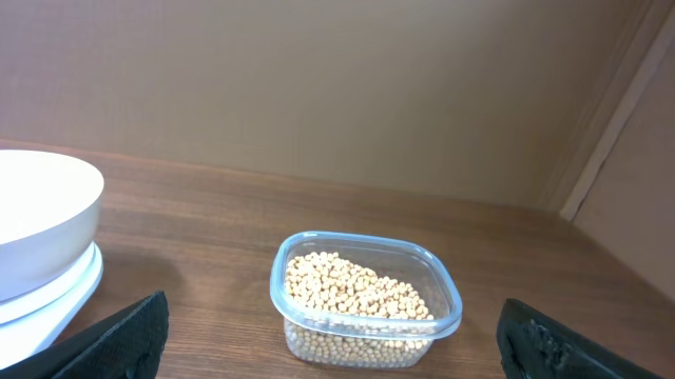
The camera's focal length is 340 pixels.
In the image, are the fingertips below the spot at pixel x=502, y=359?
No.
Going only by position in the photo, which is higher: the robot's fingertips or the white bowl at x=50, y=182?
In the photo, the white bowl at x=50, y=182 appears higher than the robot's fingertips.
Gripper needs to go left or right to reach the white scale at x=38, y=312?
Pretty sure it's left.
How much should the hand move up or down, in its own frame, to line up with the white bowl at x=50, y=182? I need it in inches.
The up/down move of the end effector in its own frame that lines it up with the white bowl at x=50, y=182 is 2.3 inches down.
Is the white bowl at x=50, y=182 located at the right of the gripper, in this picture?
No
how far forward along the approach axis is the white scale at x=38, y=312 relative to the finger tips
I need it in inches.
4.8 inches from the fingertips.
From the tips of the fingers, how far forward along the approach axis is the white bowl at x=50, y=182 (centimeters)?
Around 22.5 centimeters to go.
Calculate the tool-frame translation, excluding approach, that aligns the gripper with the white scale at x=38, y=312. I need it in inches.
The gripper should go 8.9 inches left and 4.8 inches down.
